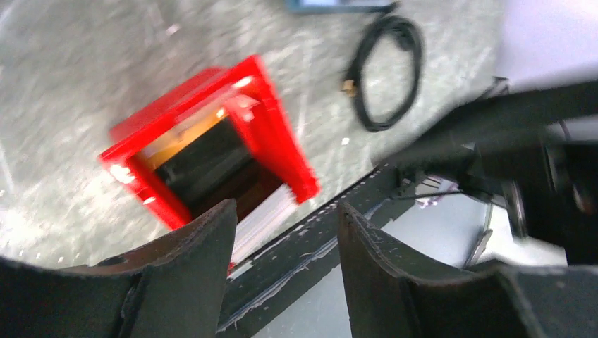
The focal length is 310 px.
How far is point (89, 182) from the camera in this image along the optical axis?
24.2 centimetres

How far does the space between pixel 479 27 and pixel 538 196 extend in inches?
18.36

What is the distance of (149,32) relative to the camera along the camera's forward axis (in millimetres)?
235

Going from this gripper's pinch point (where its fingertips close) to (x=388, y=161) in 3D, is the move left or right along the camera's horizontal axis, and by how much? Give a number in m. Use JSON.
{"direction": "right", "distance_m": 0.062}

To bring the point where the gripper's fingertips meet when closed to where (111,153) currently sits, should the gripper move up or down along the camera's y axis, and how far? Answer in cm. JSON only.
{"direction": "up", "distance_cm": 2.7}

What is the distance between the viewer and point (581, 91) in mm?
125

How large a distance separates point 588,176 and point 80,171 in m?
0.332

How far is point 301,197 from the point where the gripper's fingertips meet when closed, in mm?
154

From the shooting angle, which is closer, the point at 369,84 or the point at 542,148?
the point at 542,148

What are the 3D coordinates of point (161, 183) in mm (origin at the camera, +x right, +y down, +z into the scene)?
(-121, 11, 269)

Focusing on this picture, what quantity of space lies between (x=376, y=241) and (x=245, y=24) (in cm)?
25.3

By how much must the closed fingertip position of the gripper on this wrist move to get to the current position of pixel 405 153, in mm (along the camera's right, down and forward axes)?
(71, -28, 34)

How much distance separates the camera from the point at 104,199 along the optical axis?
0.252m

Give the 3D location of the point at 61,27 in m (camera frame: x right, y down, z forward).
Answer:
(-0.160, -0.097, 0.203)

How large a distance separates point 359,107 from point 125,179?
0.935ft

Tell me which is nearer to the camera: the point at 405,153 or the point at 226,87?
the point at 405,153

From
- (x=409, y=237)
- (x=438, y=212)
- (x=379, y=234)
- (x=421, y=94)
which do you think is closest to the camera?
(x=379, y=234)

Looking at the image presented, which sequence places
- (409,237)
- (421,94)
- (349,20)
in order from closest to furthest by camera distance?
(349,20), (421,94), (409,237)

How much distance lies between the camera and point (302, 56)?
32.7 centimetres

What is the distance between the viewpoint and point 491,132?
6.13 inches

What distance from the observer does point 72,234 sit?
0.246 metres

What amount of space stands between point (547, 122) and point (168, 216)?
0.222 metres

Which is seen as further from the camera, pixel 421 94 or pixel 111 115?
pixel 421 94

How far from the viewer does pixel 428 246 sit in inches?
26.83

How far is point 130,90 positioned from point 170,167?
0.073 metres

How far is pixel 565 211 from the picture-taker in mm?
169

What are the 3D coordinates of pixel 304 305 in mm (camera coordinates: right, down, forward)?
(11, 208, 467)
